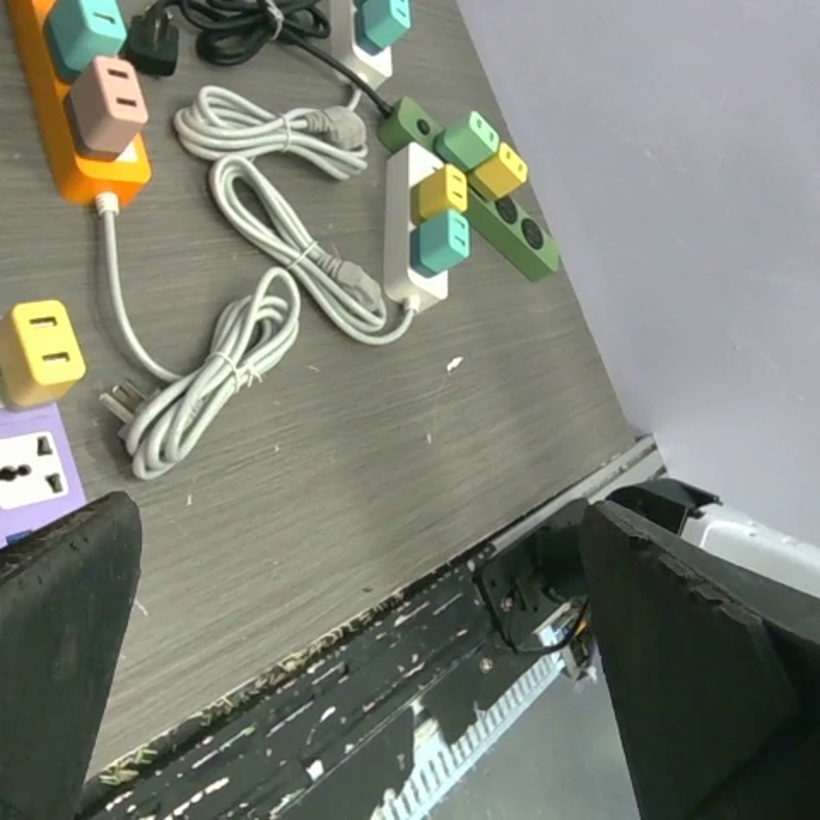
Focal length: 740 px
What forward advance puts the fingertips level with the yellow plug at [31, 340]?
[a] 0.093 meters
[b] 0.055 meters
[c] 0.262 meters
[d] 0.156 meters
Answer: [d] 0.156 meters
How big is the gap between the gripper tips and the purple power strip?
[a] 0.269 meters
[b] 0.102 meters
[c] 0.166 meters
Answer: [a] 0.269 meters
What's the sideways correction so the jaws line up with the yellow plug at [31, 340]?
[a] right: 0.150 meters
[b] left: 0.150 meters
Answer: [b] left: 0.150 meters
